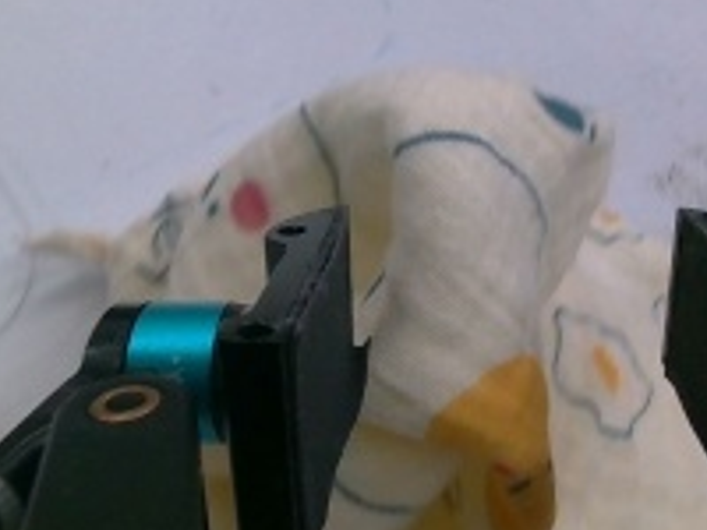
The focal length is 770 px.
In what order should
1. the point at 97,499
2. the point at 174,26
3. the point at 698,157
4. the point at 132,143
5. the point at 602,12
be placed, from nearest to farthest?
the point at 97,499, the point at 132,143, the point at 174,26, the point at 698,157, the point at 602,12

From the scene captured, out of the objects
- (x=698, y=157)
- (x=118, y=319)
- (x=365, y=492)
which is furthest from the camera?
(x=698, y=157)

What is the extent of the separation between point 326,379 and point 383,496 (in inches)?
1.50

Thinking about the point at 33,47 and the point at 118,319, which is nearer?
the point at 118,319

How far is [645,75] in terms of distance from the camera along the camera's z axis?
269 mm

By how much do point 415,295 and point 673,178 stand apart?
179mm

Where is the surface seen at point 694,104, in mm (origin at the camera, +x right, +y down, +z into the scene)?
(126, -59, 268)

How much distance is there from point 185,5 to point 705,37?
0.201 metres

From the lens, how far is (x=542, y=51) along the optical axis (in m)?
0.261

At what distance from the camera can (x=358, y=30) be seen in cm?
24.4

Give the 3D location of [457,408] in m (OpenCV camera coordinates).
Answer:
(0.013, 0.018, 0.095)

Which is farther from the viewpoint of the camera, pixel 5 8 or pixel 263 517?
pixel 5 8

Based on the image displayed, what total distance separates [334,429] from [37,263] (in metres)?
0.117

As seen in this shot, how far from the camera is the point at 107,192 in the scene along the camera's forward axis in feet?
0.632

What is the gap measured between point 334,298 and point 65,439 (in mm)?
31

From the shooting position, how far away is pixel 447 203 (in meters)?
0.099

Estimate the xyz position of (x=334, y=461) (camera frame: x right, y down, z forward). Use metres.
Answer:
(-0.002, 0.021, 0.085)

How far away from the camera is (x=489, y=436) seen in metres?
0.095

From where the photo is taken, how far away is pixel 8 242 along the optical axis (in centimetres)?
18.0

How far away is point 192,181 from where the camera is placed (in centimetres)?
20.0

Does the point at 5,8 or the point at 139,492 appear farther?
the point at 5,8

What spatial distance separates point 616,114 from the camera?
0.834ft
